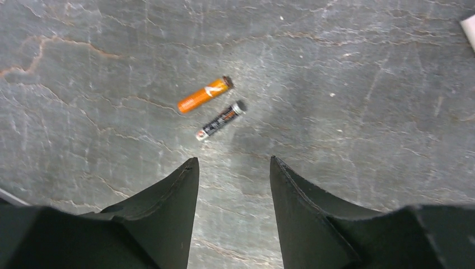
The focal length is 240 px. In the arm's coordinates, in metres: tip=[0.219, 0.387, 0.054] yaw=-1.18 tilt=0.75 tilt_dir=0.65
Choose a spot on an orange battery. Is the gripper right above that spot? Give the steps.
Orange battery: at (222, 85)
Where the gripper would land: (247, 148)
Error right in the image: about -0.017 m
Error up in the image: about 0.049 m
Image right, in the arm's axes = (cos(yaw), sin(yaw)) = (cos(-1.18), sin(-1.18)) = (0.381, -0.925)
Image up, in the arm's axes = (-sin(yaw), cos(yaw)) = (0.925, 0.381)
Move = error right * image right + error up * image up = -0.017 * (0.381, -0.925) + 0.049 * (0.925, 0.381) = (0.039, 0.034) m
Target = tip + move = (0.219, 0.387) + (0.039, 0.034) = (0.258, 0.421) m
Distance to move = sqrt(0.039^2 + 0.034^2) = 0.052 m
Lined up (within 0.02 m)? 0.052 >= 0.02, so no
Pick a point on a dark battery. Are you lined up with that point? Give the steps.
Dark battery: at (236, 109)
Where the gripper would land: (247, 148)
Error right in the image: about -0.005 m
Error up in the image: about 0.031 m
Image right, in the arm's axes = (cos(yaw), sin(yaw)) = (cos(-1.18), sin(-1.18)) = (0.381, -0.925)
Image up, in the arm's axes = (-sin(yaw), cos(yaw)) = (0.925, 0.381)
Move = error right * image right + error up * image up = -0.005 * (0.381, -0.925) + 0.031 * (0.925, 0.381) = (0.027, 0.016) m
Target = tip + move = (0.219, 0.387) + (0.027, 0.016) = (0.246, 0.403) m
Distance to move = sqrt(0.027^2 + 0.016^2) = 0.031 m
Lined up (within 0.02 m)? 0.031 >= 0.02, so no
